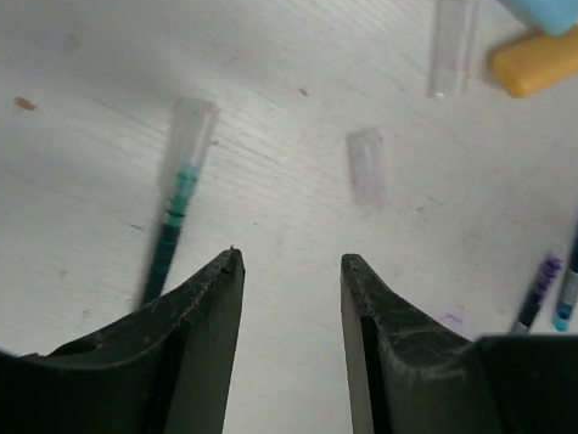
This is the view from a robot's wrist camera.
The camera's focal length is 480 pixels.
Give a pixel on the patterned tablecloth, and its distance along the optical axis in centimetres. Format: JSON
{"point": null, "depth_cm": null}
Find the depth of the white tabletop @ 110,11. In centimetres, please. Format: JSON
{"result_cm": 17}
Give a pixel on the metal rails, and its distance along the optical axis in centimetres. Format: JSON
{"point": null, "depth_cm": null}
